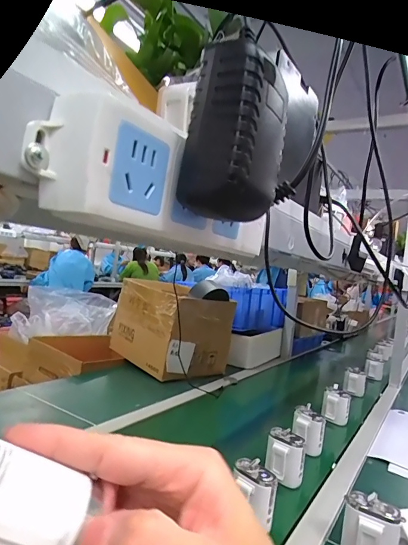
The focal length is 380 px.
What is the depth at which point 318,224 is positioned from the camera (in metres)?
0.512

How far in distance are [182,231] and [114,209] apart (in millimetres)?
51

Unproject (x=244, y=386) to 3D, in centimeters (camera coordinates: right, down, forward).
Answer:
(14.4, 40.7, 137.4)

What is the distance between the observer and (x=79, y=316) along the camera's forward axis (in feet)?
5.295

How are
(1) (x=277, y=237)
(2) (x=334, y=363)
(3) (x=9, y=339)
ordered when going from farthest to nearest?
(2) (x=334, y=363)
(3) (x=9, y=339)
(1) (x=277, y=237)

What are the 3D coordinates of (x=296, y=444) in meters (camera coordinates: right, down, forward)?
(0.164, 0.306, 0.684)

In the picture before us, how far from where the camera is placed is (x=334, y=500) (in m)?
0.661

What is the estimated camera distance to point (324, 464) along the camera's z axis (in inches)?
38.58

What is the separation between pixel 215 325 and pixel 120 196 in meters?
1.123

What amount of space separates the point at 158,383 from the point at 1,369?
0.777 m

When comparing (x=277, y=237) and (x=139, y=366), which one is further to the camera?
(x=139, y=366)

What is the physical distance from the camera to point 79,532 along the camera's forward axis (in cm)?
14.8

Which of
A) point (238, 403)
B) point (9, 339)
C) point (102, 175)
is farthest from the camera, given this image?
point (9, 339)

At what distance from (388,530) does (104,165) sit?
1.851ft

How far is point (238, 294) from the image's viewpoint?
144.4cm

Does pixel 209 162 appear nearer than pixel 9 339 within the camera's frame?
Yes

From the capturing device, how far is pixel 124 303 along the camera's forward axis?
135.8 centimetres

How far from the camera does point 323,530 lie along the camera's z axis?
1.876 feet

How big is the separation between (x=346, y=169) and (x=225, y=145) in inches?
84.26

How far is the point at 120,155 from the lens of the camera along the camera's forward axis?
0.161 m

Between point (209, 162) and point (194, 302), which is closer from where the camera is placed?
point (209, 162)

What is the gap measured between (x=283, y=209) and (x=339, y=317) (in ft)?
7.052

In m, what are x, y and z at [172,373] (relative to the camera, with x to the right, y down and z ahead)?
(-0.096, 0.304, 1.160)
